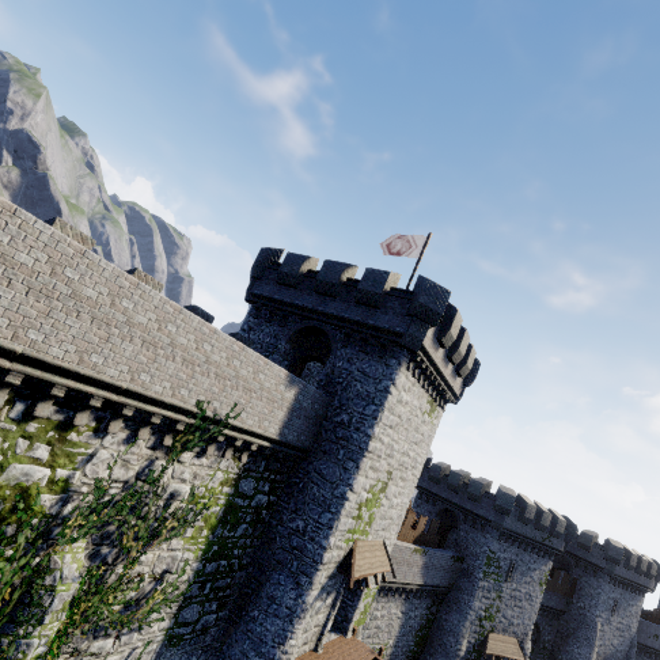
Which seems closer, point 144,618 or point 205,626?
point 144,618

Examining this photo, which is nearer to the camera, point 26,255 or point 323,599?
point 26,255

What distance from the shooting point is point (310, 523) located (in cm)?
1857

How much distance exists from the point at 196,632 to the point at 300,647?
448 cm

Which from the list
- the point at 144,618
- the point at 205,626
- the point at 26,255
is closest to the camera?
the point at 26,255

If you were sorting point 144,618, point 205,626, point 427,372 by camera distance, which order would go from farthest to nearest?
1. point 427,372
2. point 205,626
3. point 144,618

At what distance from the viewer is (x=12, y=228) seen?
8389 millimetres

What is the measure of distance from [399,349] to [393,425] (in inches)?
148

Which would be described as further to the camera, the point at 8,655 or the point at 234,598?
the point at 234,598

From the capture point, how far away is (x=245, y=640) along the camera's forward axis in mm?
17315

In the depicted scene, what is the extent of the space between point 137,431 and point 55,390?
9.80 feet

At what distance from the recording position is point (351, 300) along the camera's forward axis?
70.8 feet

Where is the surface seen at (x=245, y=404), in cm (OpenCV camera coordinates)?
(-298, 264, 1529)

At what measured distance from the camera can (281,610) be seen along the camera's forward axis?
17.4 metres

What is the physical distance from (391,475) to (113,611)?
1361 centimetres

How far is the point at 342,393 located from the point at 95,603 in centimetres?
1191

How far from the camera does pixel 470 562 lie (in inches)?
1468

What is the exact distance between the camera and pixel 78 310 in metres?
9.77

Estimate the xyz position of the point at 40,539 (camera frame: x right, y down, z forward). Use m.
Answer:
(-7.27, 5.28, 10.82)

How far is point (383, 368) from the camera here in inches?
785

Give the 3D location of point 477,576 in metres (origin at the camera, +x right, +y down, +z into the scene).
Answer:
(12.44, 20.82, 36.33)

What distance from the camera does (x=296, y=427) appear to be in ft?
60.4

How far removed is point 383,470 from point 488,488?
2271 centimetres
